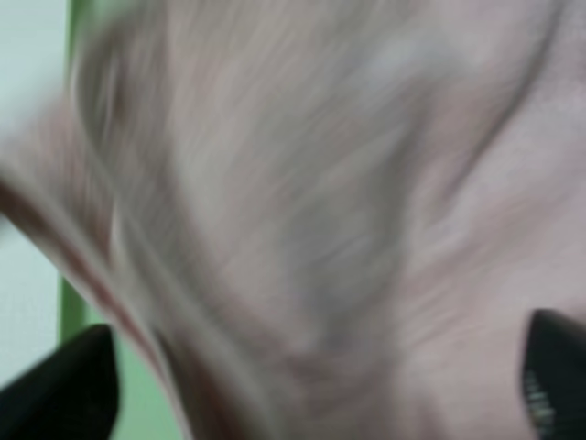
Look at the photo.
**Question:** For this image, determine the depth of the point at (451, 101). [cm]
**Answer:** 23 cm

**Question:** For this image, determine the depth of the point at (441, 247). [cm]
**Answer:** 22 cm

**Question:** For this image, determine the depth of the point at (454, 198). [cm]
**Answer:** 22 cm

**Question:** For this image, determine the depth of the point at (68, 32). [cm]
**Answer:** 28 cm

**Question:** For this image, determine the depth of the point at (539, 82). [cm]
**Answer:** 22 cm

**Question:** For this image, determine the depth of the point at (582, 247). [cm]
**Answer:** 21 cm

